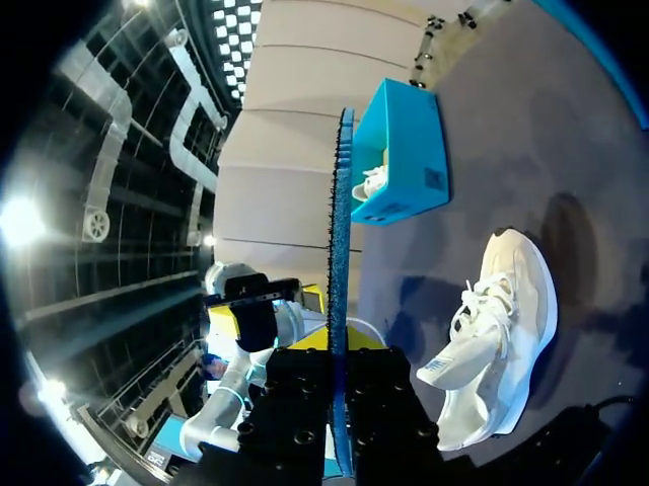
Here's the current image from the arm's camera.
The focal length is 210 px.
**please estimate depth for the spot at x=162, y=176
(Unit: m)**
3.079 m

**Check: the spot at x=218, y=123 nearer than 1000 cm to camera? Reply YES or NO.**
YES

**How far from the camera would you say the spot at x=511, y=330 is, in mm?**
151 mm

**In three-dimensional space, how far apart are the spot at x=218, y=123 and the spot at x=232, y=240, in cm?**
448.5 cm

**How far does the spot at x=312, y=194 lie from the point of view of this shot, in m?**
1.818 m

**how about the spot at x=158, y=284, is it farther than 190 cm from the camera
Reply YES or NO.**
YES

